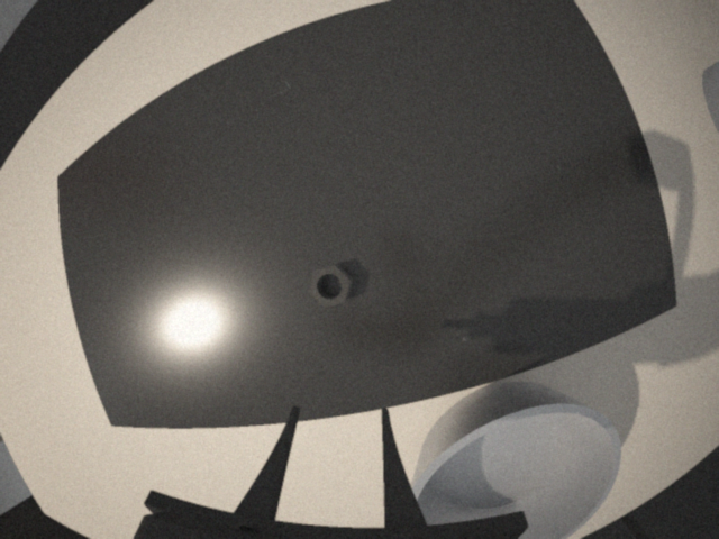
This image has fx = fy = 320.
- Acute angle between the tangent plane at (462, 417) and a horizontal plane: 80°
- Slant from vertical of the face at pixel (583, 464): 11°
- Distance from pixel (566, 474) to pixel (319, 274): 20.1 cm
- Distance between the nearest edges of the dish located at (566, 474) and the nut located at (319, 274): 8.1 cm
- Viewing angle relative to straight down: 8°
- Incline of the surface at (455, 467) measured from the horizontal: 0°
